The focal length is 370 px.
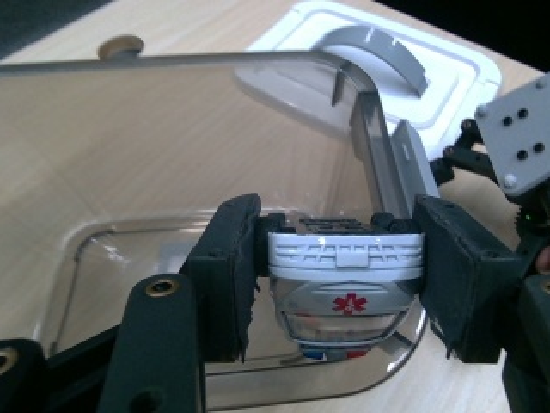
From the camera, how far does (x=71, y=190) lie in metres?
0.276

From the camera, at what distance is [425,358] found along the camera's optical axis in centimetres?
23.3

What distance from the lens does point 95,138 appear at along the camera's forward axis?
24.1cm

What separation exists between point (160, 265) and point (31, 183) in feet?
0.322

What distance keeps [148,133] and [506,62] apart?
1.192ft

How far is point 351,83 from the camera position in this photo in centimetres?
18.5

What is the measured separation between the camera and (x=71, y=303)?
267 millimetres

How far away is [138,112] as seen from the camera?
0.225 metres

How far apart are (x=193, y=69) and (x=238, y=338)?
0.159m

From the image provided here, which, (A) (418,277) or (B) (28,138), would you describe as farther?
(B) (28,138)

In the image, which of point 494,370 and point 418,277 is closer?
point 418,277

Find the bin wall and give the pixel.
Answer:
[153,136]

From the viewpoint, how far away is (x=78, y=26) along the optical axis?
1.476ft

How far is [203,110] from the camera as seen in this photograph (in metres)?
0.225

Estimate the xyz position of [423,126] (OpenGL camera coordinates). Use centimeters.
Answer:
(13.6, 7.3, -33.1)

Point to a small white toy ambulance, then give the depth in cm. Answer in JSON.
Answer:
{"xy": [341, 279], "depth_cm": 9.0}

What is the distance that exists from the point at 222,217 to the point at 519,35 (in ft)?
1.939

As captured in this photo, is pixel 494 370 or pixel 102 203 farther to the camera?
pixel 102 203

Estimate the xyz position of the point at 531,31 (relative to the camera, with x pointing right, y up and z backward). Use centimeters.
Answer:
(35.6, 24.2, -48.7)
